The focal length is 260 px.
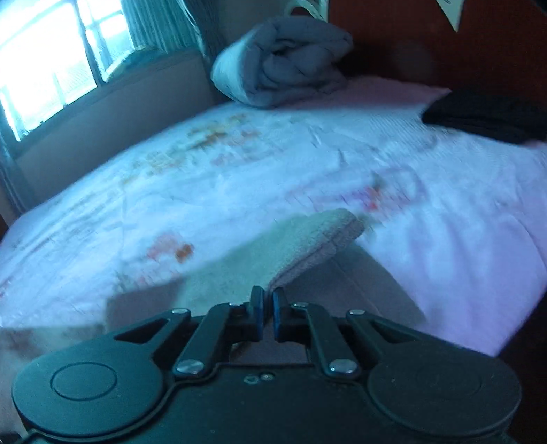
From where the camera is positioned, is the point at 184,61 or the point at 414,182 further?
the point at 184,61

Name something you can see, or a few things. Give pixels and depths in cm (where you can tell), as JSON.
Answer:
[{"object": "flat black folded cloth", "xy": [490, 117]}, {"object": "pants", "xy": [302, 242]}, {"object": "bright window", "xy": [48, 65]}, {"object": "sheet", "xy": [239, 176], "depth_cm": 45.4}]

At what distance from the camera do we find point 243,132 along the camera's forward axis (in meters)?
0.675

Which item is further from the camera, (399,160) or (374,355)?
(399,160)

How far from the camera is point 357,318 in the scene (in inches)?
3.26

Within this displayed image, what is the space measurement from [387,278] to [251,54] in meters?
0.798

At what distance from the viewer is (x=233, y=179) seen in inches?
17.71

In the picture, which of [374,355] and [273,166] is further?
[273,166]

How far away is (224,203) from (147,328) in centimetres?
31.7

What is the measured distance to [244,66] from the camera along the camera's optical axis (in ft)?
2.405

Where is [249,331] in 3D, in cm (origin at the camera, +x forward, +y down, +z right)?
(8.9, 4.0, -0.9)

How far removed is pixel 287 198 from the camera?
35.1 centimetres

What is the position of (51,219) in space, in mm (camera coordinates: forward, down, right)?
(686, -18, -800)

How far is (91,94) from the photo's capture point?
1.258 m

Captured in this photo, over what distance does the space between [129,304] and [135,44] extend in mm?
3216

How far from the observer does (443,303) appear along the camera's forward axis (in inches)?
6.74

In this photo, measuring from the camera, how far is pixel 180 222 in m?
0.377

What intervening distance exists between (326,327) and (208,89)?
1.854 meters
